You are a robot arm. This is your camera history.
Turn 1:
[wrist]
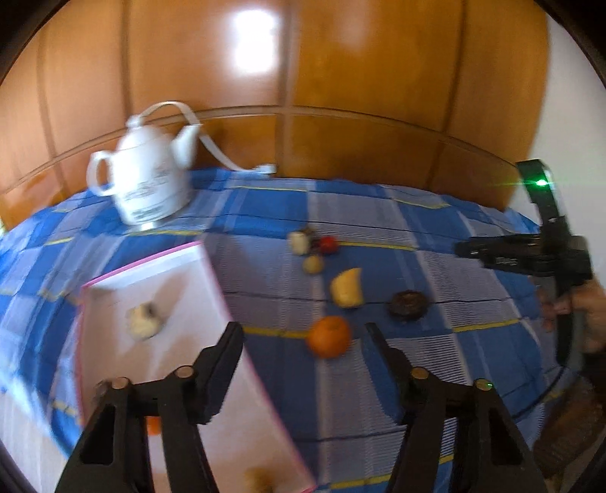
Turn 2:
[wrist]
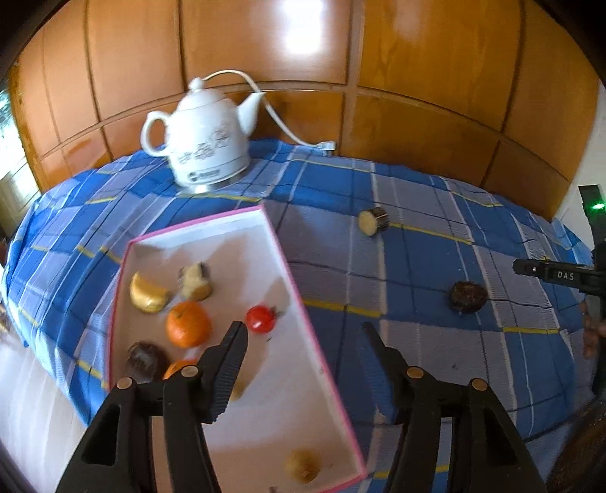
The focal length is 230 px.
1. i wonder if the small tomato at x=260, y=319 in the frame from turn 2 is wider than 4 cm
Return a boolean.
false
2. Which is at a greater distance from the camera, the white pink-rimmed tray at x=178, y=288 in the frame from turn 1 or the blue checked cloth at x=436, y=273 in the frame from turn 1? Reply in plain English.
The blue checked cloth is more distant.
